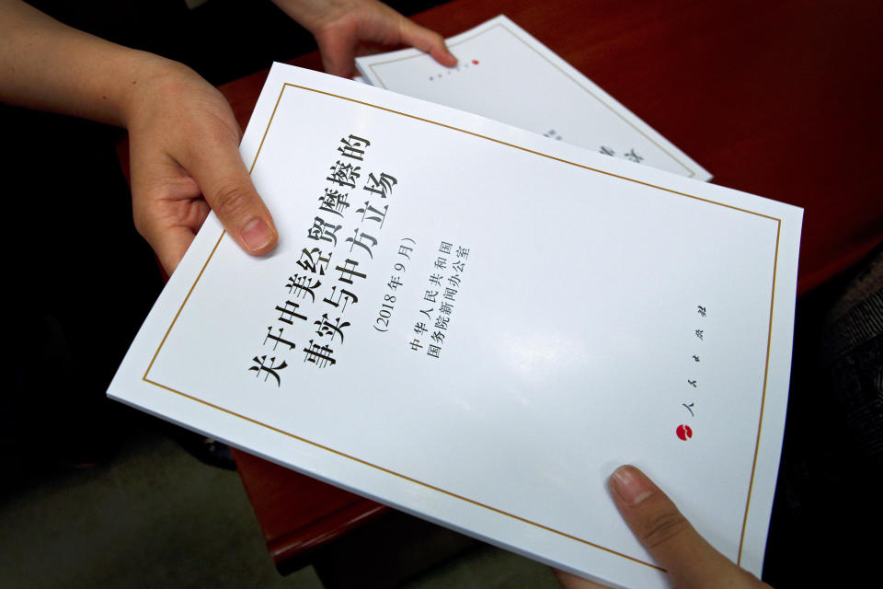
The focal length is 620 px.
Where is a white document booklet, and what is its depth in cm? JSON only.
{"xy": [527, 93], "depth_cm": 29.3}
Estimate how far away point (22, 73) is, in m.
0.28
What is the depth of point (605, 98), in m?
0.29
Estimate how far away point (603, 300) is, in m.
0.21
